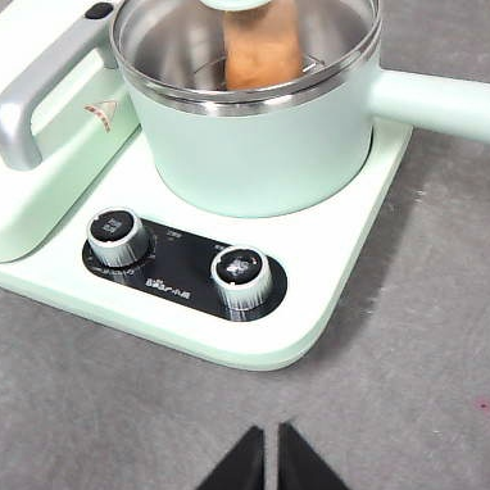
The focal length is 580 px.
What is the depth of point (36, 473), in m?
0.346
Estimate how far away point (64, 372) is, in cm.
38.4
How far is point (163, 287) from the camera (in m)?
0.342
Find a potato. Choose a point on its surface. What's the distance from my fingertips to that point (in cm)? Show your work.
Where the fingertips would meet: at (272, 444), depth ≈ 12.3 cm
Potato: at (261, 53), depth ≈ 33.5 cm
Ahead = object depth − fingertip depth = 33.5 − 12.3 = 21.2 cm
Right of the fingertips ≈ -0.5 cm
Down from the fingertips ≈ -17.6 cm
Distance = √(ahead² + right² + down²) = √(21.2² + (-0.5)² + (-17.6)²) = 27.6 cm
